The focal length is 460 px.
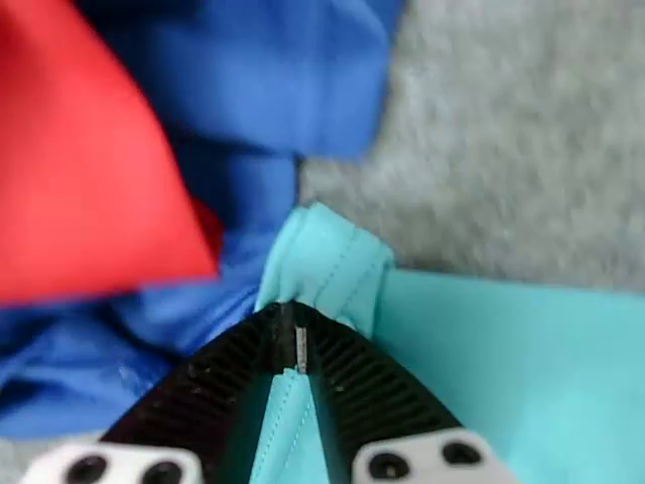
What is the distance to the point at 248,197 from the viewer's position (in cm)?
12.8

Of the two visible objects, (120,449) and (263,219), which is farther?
(263,219)

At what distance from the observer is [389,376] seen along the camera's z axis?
97 millimetres

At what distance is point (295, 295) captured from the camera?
127mm

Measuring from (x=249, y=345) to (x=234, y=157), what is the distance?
51 millimetres

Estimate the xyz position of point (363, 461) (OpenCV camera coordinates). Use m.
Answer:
(0.008, 0.035, 0.073)

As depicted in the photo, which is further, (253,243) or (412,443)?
(253,243)

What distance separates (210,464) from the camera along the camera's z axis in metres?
0.076

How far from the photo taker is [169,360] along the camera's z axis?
137mm

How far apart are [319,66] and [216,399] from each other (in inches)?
3.20

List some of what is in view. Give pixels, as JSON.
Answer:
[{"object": "teal shirt", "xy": [484, 363]}]

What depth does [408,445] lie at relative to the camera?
76mm

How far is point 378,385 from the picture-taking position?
9.5 cm

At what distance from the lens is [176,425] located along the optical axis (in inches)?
3.33

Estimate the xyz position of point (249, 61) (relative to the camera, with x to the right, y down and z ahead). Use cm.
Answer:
(-1.6, -4.4, 11.6)

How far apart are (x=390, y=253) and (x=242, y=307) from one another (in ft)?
0.148

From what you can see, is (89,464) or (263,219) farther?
(263,219)
